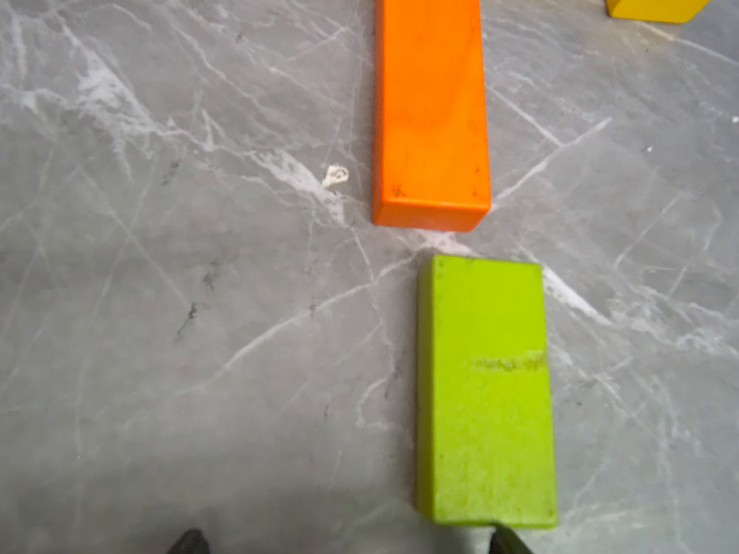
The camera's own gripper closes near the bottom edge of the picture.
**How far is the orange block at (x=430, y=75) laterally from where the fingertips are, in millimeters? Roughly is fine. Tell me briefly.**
About 21 millimeters to the right.

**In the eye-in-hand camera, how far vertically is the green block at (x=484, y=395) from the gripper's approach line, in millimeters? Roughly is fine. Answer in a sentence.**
Moving 24 millimeters up aligns it.

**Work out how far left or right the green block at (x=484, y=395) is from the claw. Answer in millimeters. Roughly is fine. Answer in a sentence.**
It comes to 30 millimeters to the right.

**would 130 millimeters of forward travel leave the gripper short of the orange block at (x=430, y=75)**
no

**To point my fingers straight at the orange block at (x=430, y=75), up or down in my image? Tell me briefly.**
Up, in the camera frame.

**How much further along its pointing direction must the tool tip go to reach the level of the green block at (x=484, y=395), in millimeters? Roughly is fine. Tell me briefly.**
19 millimeters along the approach axis.

